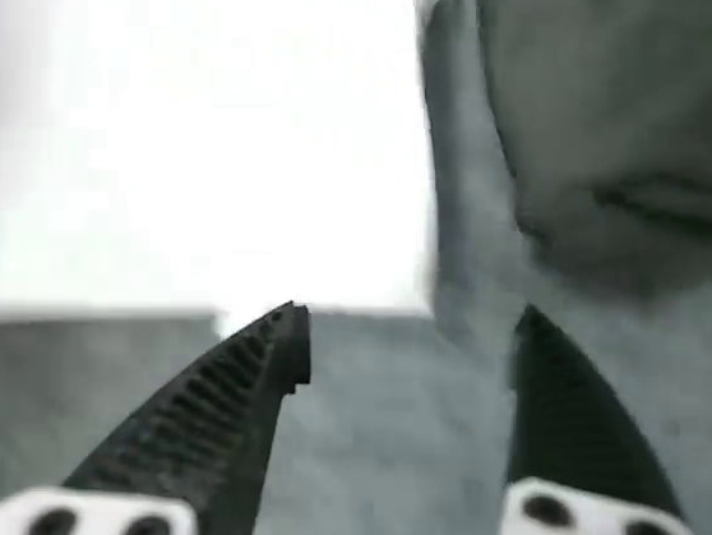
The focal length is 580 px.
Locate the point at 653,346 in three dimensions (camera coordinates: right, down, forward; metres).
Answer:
(0.095, 0.025, 0.188)

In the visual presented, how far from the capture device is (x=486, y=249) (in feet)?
0.624

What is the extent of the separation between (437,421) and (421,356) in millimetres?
21

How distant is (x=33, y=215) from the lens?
190 mm

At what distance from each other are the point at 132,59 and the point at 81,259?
0.069 metres

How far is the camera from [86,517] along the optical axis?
74 millimetres

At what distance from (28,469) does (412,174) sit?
15.6 centimetres

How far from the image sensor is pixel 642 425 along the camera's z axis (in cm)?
18.7

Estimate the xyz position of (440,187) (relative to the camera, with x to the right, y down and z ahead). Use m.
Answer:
(0.028, -0.027, 0.191)

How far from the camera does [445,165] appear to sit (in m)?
0.191

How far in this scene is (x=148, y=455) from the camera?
0.087 metres

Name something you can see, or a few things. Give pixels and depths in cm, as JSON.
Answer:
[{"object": "dark shirt", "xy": [609, 113], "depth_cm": 16.2}, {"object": "white shirt", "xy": [202, 137], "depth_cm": 19.1}]

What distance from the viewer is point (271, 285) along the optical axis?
0.621 ft

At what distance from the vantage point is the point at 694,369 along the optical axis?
0.188m

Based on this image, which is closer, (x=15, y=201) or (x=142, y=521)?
(x=142, y=521)

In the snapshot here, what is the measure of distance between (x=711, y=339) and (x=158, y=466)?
176mm

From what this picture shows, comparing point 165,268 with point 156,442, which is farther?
point 165,268
